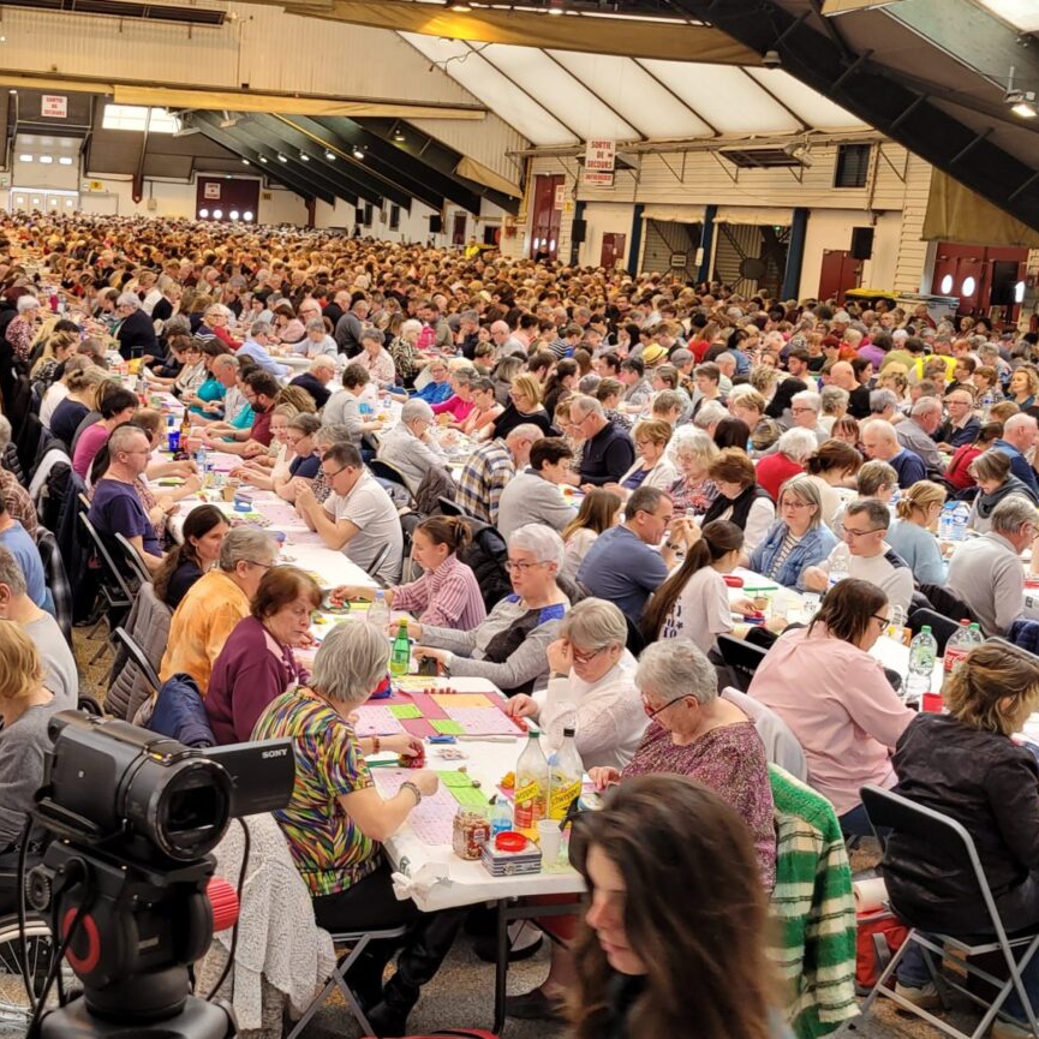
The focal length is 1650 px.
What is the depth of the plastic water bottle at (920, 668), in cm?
592.6
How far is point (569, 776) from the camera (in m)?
4.410
